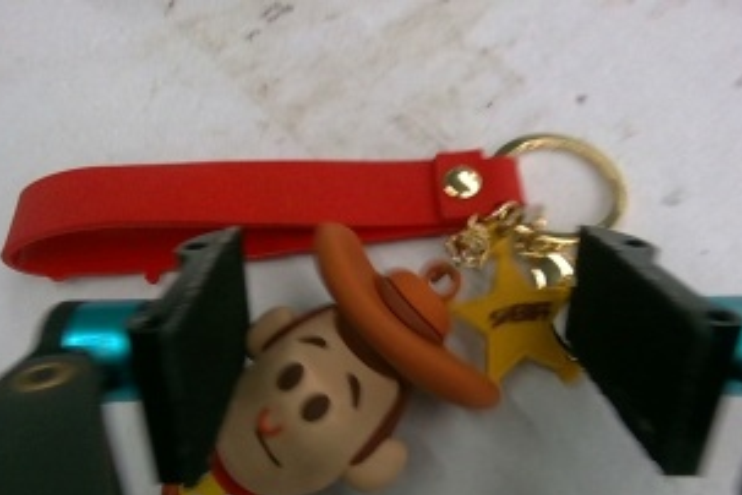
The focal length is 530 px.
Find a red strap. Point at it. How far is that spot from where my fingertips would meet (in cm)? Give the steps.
Where the fingertips would meet: pixel (408, 324), depth ≈ 11.2 cm
Red strap: pixel (106, 219), depth ≈ 10.2 cm
Forward = object depth − fingertip depth = 10.2 − 11.2 = -1.0 cm
Right of the fingertips ≈ -5.9 cm
Down from the fingertips ≈ -2.1 cm
Total distance = √(forward² + right² + down²) = √((-1.0)² + (-5.9)² + (-2.1)²) = 6.3 cm
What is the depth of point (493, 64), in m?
0.131
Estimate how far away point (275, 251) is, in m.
0.114
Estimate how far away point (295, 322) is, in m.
0.084
